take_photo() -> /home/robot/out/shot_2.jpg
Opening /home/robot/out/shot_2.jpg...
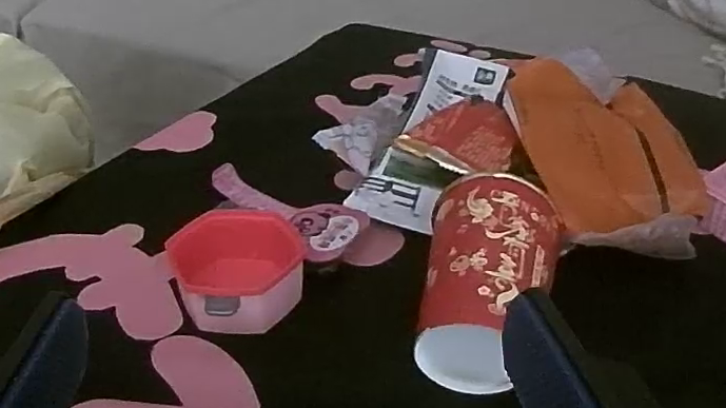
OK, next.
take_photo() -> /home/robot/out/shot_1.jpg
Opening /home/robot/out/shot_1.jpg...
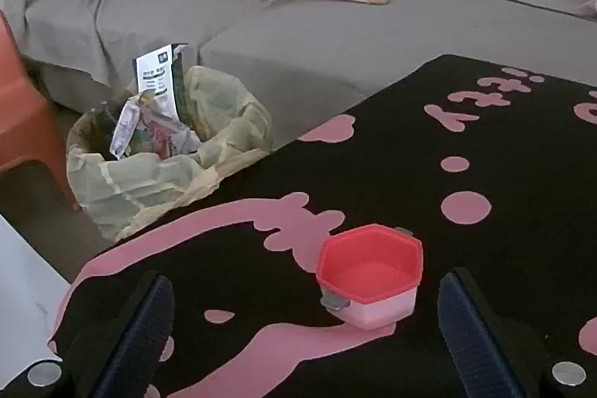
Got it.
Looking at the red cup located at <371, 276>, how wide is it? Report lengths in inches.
Roughly 2.5 in.
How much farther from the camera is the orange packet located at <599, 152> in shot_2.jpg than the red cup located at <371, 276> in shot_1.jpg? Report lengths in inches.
1.8 in.
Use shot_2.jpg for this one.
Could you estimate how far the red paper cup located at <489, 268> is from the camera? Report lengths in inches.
Roughly 10.2 in.
